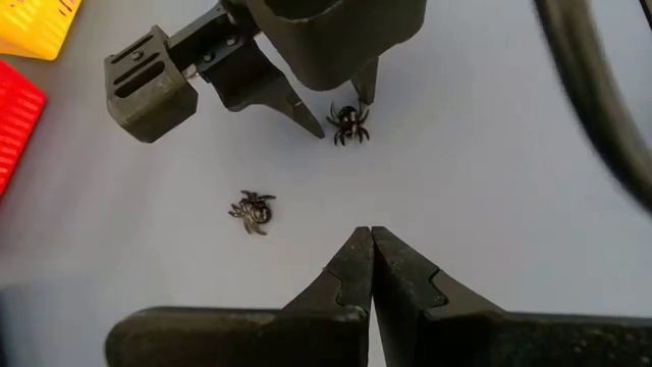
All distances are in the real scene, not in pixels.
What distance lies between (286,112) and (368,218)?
0.079m

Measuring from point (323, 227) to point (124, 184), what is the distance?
143mm

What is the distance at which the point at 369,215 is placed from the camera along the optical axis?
0.202 meters

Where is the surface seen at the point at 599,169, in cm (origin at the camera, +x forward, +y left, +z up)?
(19.1, -15.9, 1.0)

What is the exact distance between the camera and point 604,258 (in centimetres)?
18.1

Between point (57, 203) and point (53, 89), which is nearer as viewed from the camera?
point (57, 203)

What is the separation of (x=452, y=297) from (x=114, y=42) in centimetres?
30.3

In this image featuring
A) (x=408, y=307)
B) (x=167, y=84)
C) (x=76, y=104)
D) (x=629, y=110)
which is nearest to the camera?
(x=408, y=307)

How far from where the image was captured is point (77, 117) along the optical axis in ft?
0.802

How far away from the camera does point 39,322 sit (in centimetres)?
21.3

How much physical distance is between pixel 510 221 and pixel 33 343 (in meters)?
0.307

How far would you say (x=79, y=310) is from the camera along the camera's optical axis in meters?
0.211

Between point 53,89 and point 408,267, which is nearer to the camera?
point 408,267

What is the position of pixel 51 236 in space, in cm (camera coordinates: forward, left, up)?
(22.5, 19.2, -3.4)

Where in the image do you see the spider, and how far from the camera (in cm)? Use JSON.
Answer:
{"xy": [349, 121], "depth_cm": 21.6}

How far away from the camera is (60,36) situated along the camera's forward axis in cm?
25.2

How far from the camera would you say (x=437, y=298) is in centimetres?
6.1

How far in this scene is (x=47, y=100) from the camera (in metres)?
0.251
